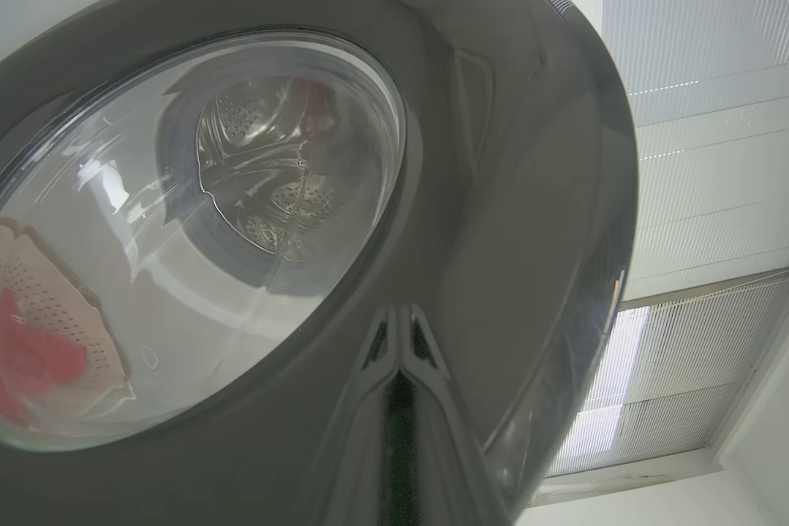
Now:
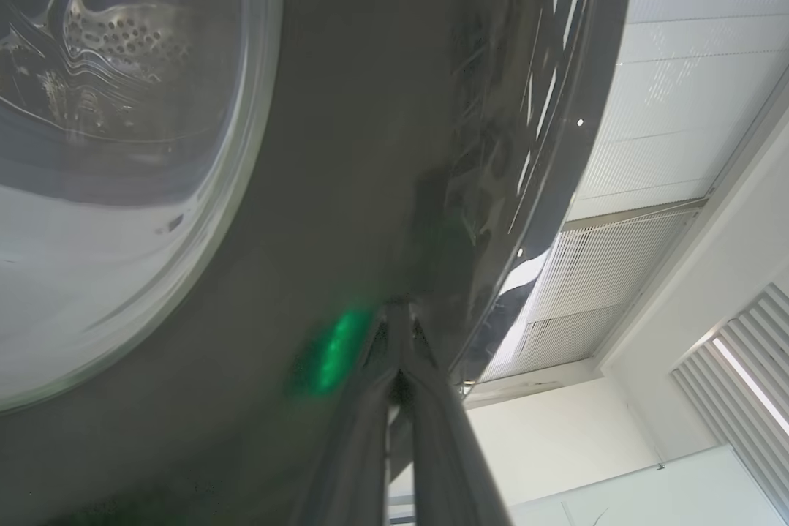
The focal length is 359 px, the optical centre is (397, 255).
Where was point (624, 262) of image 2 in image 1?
[726, 336]
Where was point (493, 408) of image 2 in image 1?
[587, 502]
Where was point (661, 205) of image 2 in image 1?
[756, 274]
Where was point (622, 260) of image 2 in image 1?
[724, 334]
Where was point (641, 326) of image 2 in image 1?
[761, 410]
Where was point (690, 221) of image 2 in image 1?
out of view
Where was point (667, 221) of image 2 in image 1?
[768, 291]
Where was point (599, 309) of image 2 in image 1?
[707, 389]
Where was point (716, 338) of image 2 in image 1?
out of view
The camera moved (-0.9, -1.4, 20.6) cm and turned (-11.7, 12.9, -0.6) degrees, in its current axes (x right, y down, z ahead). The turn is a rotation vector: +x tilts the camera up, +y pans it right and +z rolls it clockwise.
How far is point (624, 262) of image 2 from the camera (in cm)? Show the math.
Match in image 1: (726, 336)
Lens distortion: too large to triangulate
Depth by eye ≈ 202.1 cm
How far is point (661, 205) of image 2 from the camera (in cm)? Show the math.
Match in image 1: (756, 274)
Lens distortion: too large to triangulate
Depth by eye ≈ 172.1 cm
